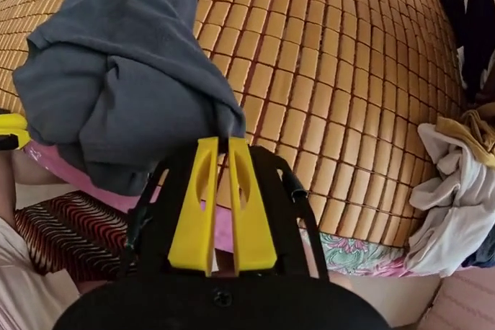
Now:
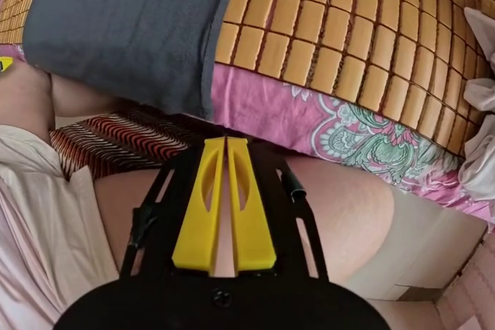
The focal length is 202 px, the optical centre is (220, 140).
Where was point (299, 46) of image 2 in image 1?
hidden
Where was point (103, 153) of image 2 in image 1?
[74, 249]
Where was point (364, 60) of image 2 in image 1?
[326, 195]
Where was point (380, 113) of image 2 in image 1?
[336, 234]
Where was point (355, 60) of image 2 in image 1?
[318, 197]
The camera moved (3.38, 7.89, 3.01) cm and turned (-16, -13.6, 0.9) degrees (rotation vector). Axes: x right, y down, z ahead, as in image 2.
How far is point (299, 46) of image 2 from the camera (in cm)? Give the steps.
In image 1: hidden, so can't triangulate
Estimated depth ≈ 16.6 cm
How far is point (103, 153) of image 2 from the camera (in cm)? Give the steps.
In image 1: (74, 249)
Lens distortion: too large to triangulate
Estimated depth ≈ 32.0 cm
